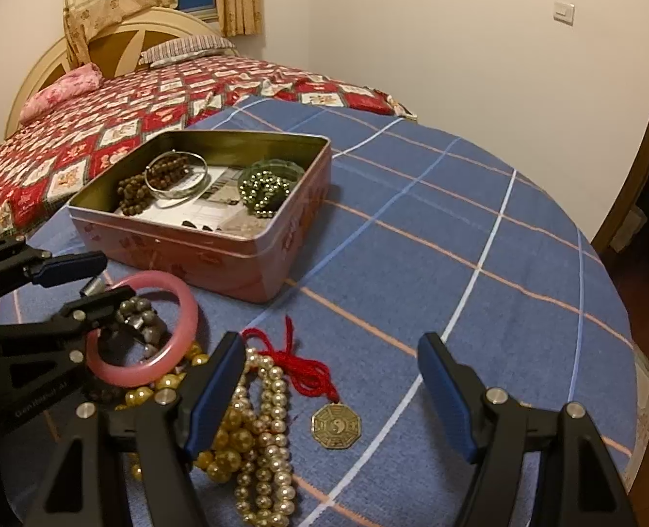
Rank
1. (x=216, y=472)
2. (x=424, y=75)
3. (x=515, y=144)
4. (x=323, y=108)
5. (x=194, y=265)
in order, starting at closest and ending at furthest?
(x=216, y=472)
(x=194, y=265)
(x=323, y=108)
(x=515, y=144)
(x=424, y=75)

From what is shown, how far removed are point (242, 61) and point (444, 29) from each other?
992mm

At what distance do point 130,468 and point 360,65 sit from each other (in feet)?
6.97

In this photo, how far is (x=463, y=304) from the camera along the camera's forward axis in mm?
177

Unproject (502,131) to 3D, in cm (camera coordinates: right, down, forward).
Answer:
(80.2, -59.6, 106.6)

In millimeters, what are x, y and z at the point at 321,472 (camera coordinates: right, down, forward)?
(-2, 94, 109)

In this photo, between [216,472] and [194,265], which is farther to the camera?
[194,265]

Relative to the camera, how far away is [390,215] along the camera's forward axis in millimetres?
243

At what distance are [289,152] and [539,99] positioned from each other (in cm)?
121.2

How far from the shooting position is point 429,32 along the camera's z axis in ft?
3.63

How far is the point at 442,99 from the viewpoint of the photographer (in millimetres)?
1270

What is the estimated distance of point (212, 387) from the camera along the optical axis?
3.14 inches

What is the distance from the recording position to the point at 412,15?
1.12 m

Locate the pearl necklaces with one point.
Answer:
(260, 439)

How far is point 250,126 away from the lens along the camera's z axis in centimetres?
36.9

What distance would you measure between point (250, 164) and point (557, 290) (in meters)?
0.31

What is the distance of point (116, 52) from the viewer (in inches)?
50.87

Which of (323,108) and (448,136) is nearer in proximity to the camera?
(448,136)
